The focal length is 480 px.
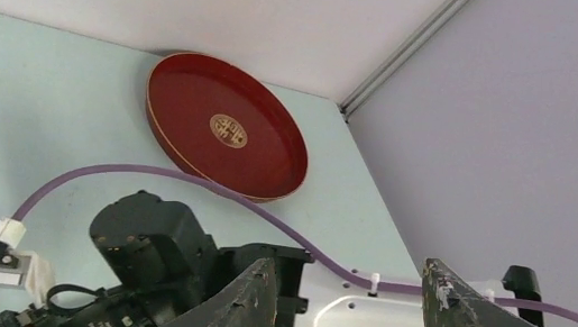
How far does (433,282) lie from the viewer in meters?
0.116

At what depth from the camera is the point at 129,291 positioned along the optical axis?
0.375 m

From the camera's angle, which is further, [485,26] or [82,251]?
[485,26]

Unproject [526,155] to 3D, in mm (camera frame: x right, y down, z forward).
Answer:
(453, -16, 874)

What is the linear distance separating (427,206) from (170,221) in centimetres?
77.2

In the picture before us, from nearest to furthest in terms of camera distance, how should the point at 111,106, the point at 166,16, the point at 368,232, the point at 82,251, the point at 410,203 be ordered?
the point at 82,251, the point at 111,106, the point at 166,16, the point at 368,232, the point at 410,203

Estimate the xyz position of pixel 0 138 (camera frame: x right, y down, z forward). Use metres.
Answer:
(-0.325, -0.026, 0.598)

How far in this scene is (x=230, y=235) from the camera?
71.4 centimetres

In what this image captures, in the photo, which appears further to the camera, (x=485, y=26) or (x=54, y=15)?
(x=485, y=26)

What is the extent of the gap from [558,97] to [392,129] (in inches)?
14.46

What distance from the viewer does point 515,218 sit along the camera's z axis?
880mm

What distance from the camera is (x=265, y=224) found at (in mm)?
769

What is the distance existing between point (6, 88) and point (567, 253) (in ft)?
2.937

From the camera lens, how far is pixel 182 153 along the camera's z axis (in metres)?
0.749

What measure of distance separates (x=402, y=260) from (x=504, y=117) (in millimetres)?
346

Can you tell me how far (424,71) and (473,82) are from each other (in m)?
0.120

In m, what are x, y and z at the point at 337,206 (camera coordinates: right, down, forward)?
(0.093, 0.082, 0.914)

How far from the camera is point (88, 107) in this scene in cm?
70.0

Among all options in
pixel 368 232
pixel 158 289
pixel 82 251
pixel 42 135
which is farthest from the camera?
pixel 368 232

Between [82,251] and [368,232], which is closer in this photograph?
[82,251]

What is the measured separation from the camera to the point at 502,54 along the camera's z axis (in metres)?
0.925

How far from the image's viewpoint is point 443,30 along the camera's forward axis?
3.354ft

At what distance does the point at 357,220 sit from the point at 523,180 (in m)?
0.328
